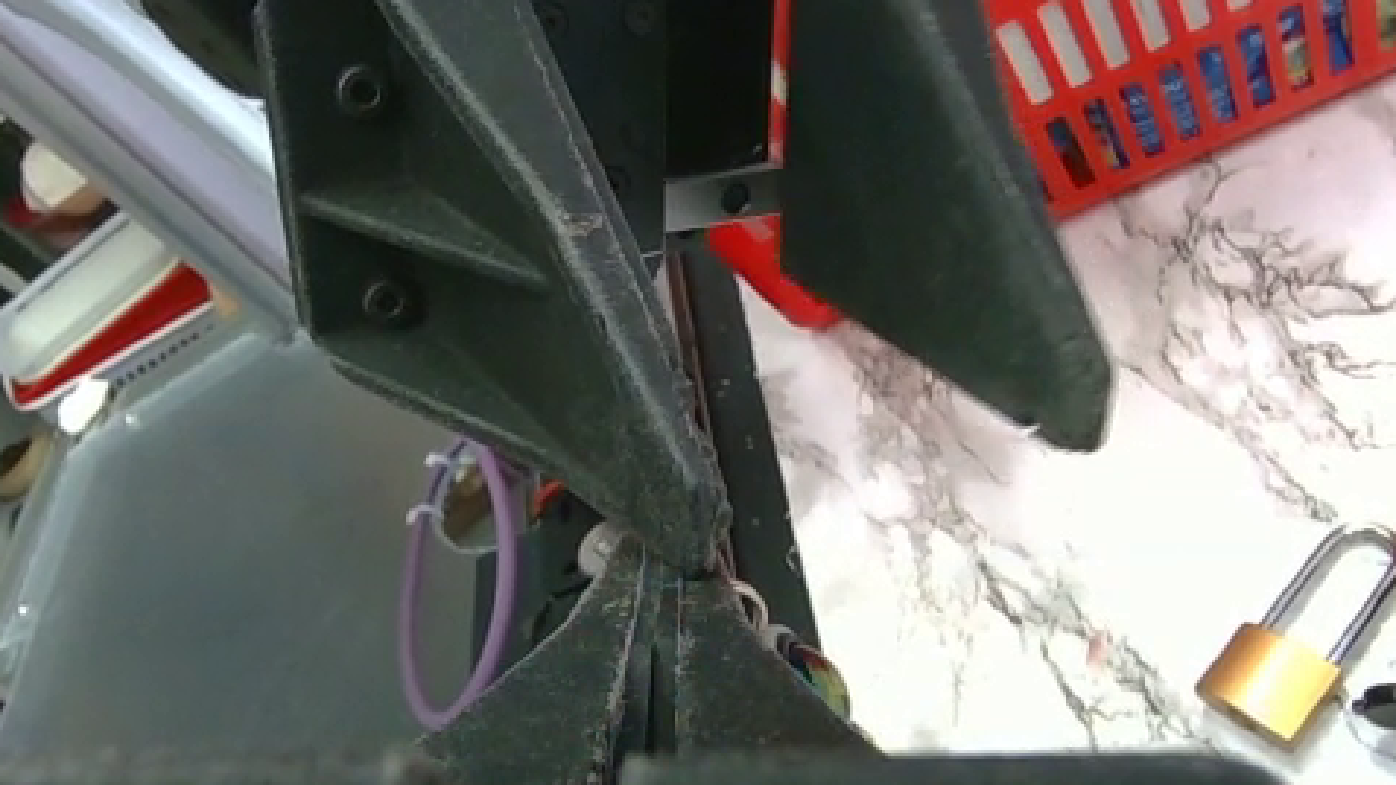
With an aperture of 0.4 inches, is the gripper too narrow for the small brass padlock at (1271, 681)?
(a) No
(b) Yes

(b) Yes

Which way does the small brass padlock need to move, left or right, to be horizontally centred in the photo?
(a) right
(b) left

(b) left

